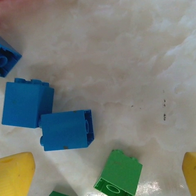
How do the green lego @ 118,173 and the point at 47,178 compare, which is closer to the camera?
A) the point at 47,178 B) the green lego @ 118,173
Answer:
B) the green lego @ 118,173
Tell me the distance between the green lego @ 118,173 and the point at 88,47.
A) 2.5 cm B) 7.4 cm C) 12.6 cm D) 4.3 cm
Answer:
C) 12.6 cm
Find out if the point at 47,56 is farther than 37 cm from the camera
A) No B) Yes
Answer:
A) No
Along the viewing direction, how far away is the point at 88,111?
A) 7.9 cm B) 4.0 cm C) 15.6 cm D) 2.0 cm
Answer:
C) 15.6 cm
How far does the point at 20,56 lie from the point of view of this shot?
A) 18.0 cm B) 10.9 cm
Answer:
A) 18.0 cm
